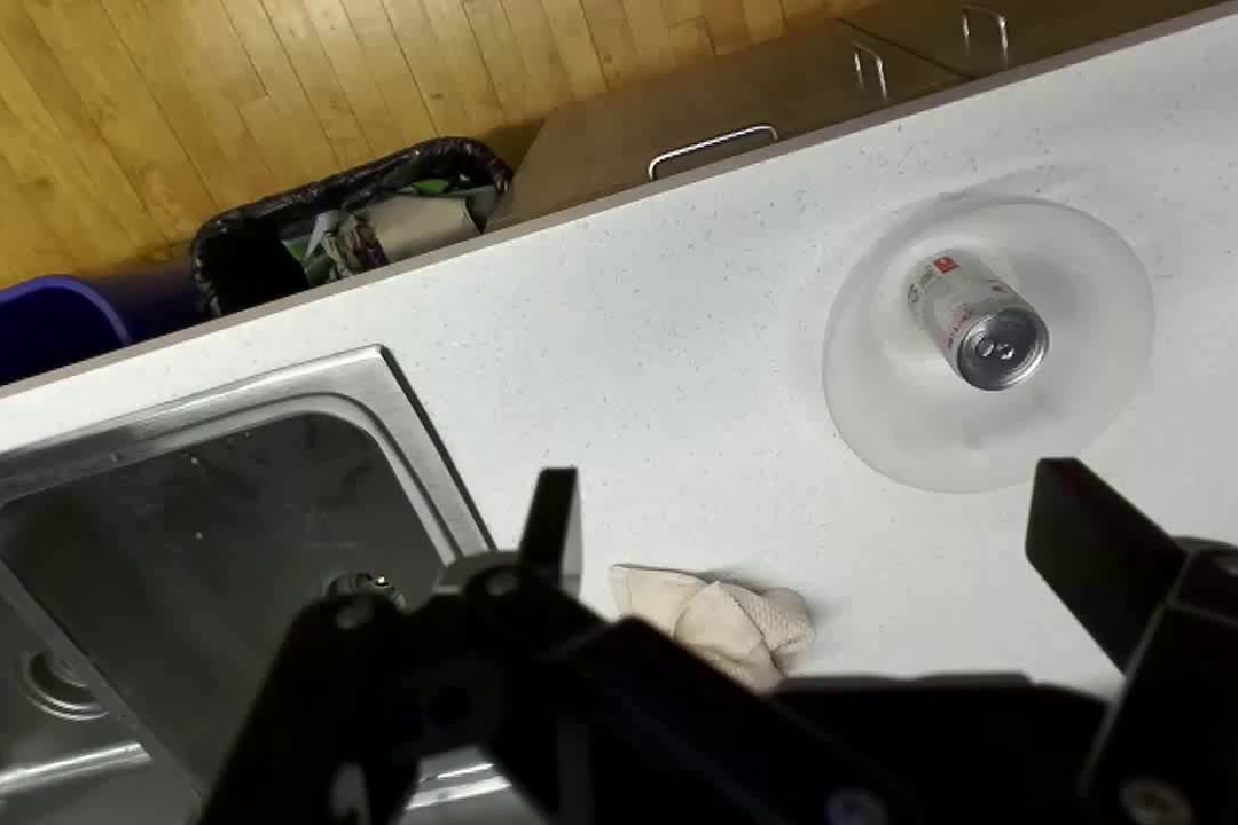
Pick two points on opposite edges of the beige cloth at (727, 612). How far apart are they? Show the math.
True size ≈ 14.8 cm
Edges: (649, 566), (800, 656)
Apparent size = √((800 - 649)² + (656 - 566)²) = 176 px
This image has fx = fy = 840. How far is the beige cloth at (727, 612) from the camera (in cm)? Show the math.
Distance = focal length · true size / apparent size = 840 · 14.8 / 176 = 70.6 cm
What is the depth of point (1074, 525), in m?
0.14
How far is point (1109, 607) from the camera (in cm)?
12.9
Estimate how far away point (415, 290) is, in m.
0.58
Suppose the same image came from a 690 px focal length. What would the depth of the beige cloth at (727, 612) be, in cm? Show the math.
Distance = focal length · true size / apparent size = 690 · 14.8 / 176 = 58.0 cm
